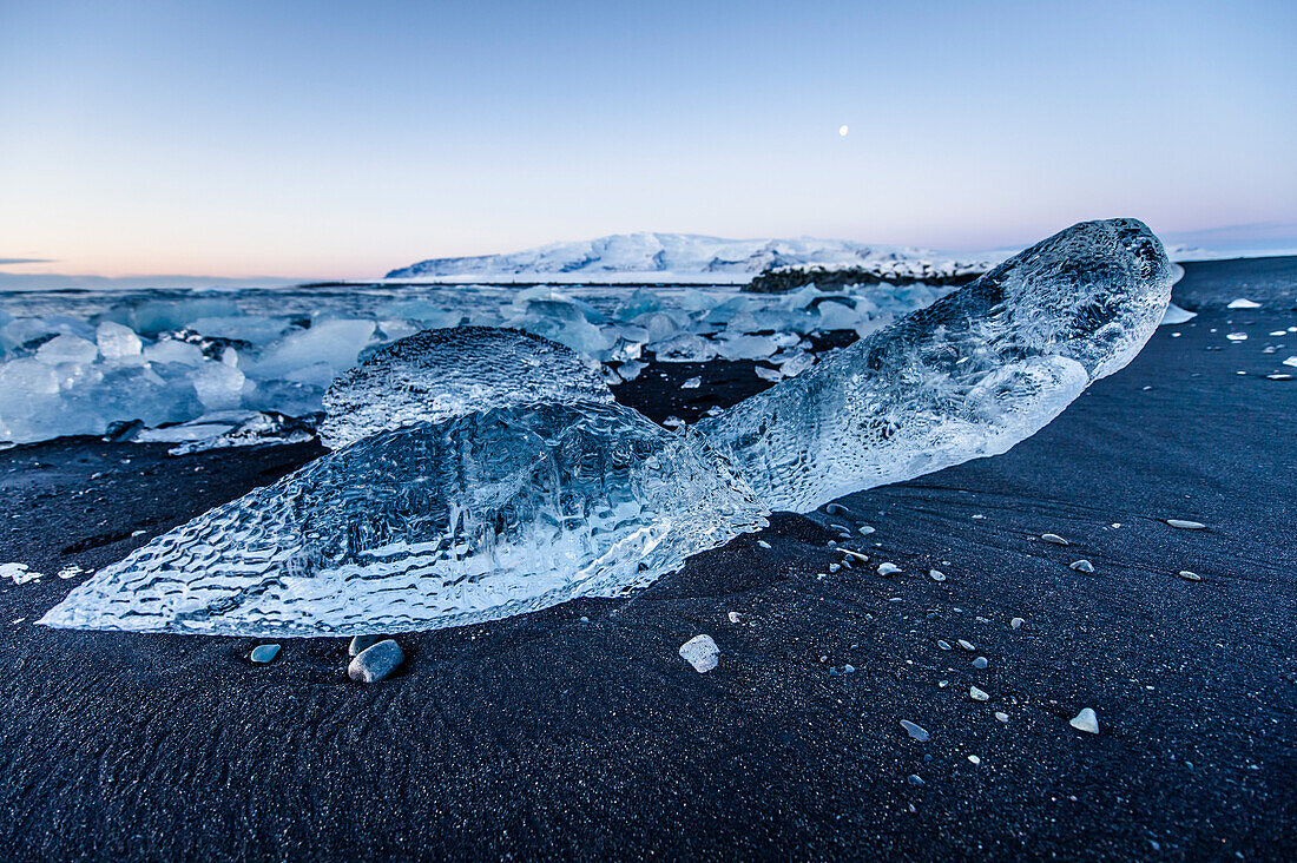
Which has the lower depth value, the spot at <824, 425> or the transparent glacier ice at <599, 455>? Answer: transparent glacier ice at <599, 455>
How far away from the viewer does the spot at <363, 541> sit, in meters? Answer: 0.560
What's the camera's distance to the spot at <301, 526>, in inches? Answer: 22.2
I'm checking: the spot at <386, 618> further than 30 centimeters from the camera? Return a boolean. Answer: True
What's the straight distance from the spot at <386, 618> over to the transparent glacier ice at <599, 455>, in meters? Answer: 0.220
